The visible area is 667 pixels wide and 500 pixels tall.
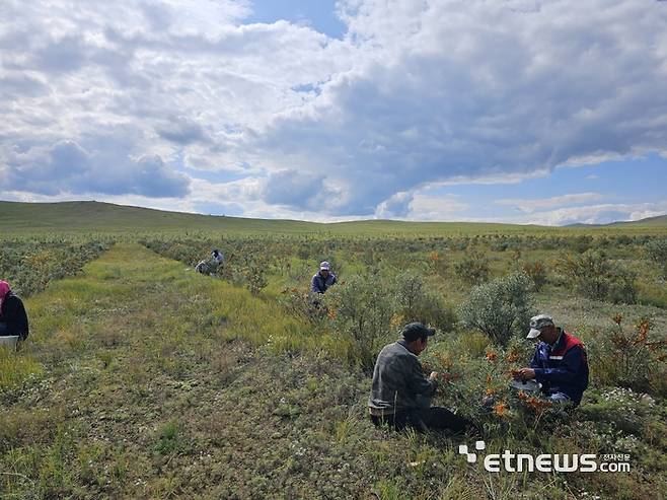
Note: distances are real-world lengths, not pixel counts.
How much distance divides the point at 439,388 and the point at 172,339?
5.81m

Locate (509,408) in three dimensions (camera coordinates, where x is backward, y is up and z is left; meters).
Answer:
(-5.13, -1.88, -2.09)

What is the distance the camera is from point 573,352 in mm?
5305

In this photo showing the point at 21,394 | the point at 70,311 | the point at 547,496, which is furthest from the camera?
the point at 70,311

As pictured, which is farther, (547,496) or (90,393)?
(90,393)

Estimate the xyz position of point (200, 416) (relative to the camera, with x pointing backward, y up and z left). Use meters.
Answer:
(-5.72, -2.21, 1.77)

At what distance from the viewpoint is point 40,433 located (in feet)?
17.1

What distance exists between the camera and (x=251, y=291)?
583 inches

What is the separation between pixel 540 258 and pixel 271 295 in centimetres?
1773

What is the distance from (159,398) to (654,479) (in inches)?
240

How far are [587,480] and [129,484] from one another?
456 centimetres

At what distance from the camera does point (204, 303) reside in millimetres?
12484

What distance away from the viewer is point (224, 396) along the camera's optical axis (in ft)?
20.7

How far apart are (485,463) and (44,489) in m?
4.40

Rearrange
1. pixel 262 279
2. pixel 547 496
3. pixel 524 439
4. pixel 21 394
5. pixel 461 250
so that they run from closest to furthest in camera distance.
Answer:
1. pixel 547 496
2. pixel 524 439
3. pixel 21 394
4. pixel 262 279
5. pixel 461 250

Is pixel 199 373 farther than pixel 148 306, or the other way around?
pixel 148 306

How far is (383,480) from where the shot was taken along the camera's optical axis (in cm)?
429

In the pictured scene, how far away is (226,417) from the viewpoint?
5617 millimetres

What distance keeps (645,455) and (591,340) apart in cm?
260

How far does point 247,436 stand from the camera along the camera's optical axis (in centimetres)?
523

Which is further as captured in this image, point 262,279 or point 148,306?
point 262,279

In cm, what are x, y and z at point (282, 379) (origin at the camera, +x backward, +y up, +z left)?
(-673, -203, 80)

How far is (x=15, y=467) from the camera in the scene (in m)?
4.51
